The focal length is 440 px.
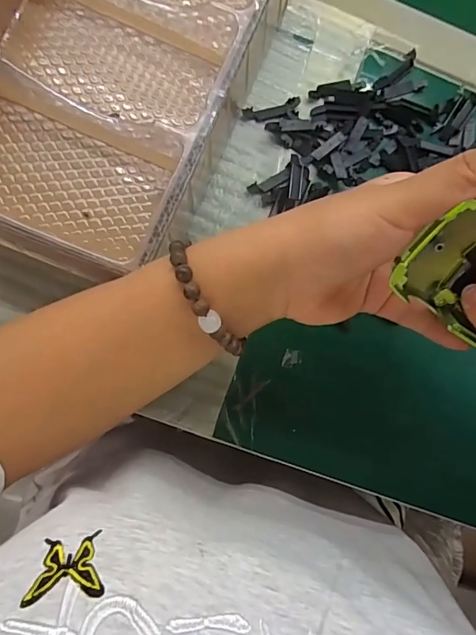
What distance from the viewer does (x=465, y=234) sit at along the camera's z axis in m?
0.207

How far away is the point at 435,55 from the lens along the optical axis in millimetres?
323

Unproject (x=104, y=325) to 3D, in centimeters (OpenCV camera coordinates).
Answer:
(-6.5, 0.4, 21.5)

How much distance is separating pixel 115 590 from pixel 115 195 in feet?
0.700

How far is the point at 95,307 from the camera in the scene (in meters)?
0.216

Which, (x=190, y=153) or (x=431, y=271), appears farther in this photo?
(x=190, y=153)

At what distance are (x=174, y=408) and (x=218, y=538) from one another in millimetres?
91

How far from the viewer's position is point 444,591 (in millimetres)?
271

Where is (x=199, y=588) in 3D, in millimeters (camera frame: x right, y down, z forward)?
(-15, 108, 176)

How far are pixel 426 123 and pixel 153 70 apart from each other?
0.194m

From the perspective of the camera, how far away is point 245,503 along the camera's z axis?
0.274 meters

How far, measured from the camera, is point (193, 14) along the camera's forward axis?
293 mm

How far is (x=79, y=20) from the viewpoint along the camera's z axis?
0.286 meters

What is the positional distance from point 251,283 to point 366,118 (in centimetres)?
18.2

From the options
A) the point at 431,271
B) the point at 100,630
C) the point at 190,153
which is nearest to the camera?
the point at 100,630

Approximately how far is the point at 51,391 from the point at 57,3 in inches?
9.86

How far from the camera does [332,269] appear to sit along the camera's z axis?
19.3 cm

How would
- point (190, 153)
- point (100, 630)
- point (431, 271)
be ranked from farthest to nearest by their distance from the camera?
point (190, 153), point (431, 271), point (100, 630)

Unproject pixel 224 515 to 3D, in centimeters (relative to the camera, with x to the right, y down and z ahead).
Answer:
(-0.7, 10.9, 24.1)

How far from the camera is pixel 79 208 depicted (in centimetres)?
27.5

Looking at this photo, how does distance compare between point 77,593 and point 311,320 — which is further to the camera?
point 311,320

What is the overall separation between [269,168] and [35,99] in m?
0.154
